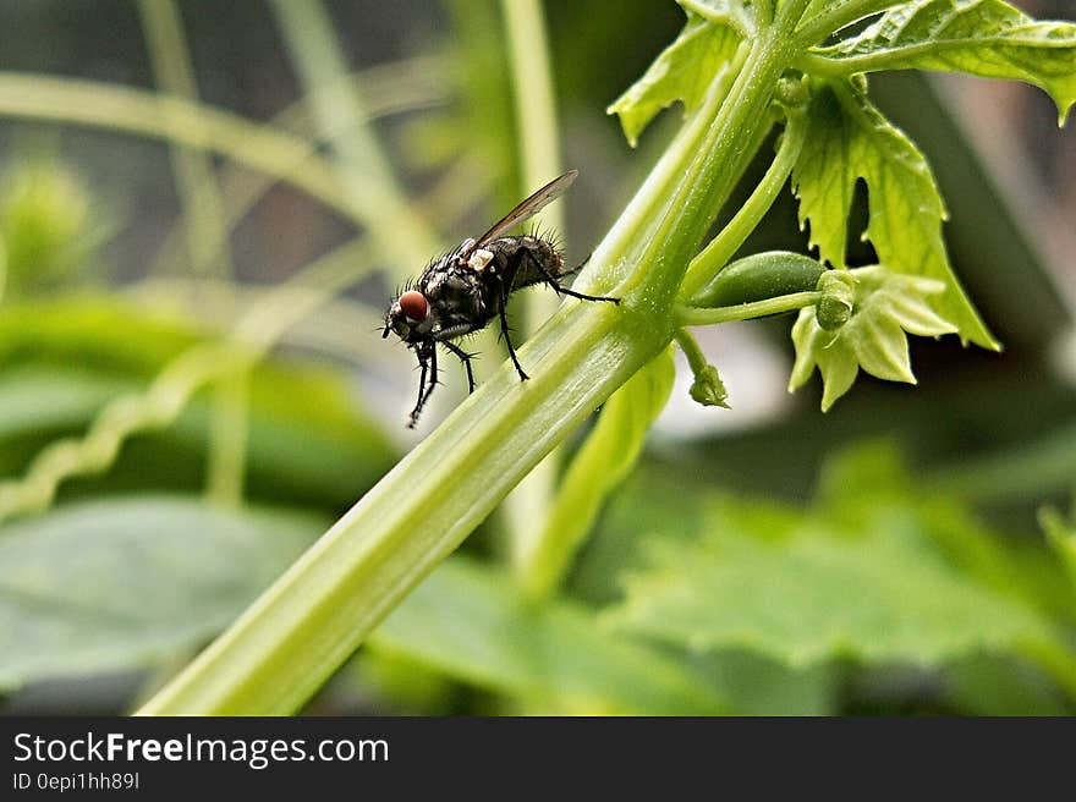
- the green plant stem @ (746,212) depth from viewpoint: 3 inches
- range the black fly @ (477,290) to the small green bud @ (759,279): 1 inch
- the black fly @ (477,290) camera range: 4 inches
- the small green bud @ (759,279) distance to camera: 3 inches
